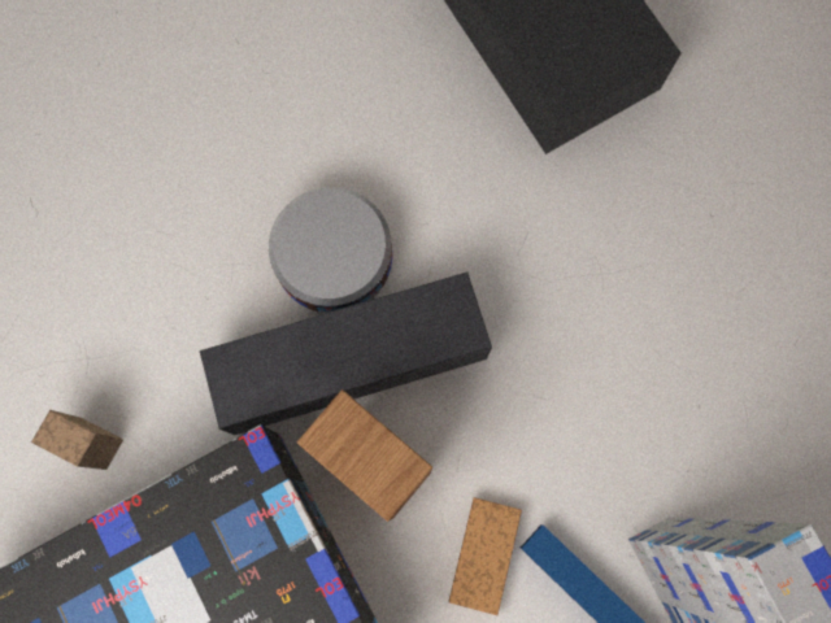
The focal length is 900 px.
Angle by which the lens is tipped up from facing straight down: 12°
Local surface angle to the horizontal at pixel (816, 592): 0°
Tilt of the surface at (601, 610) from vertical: 90°
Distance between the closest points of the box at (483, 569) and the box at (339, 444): 3.3 cm
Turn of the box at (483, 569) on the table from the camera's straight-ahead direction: 16°
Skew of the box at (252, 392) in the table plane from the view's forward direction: 74°
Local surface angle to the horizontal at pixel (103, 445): 90°
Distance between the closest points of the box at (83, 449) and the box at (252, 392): 7.4 cm
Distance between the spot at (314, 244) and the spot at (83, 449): 19.9 cm
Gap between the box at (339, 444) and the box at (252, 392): 0.8 cm
